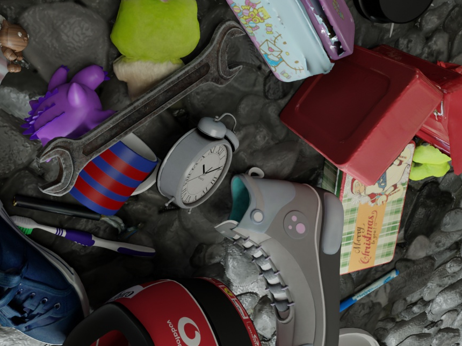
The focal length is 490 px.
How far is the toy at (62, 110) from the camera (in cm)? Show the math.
Edges: (28, 112), (114, 112)
Physical size across the view: about 8.5 cm
Size in the image = 114 - 28 = 86 px
Distance from the camera = focal length * physical size / size in the image = 490 * 8.5 / 86 = 48.4 cm
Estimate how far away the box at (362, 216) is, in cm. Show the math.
Edges: (412, 142), (340, 273)
Physical size across the view: about 20.9 cm
Size in the image = sqrt((412 - 340)^2 + (273 - 142)^2) = 149 px
Distance from the camera = focal length * physical size / size in the image = 490 * 20.9 / 149 = 68.7 cm
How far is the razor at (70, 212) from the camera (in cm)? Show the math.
Edges: (14, 196), (136, 231)
Physical size across the view: about 14.7 cm
Size in the image = sqrt((136 - 14)^2 + (231 - 196)^2) = 127 px
Distance from the camera = focal length * physical size / size in the image = 490 * 14.7 / 127 = 56.7 cm
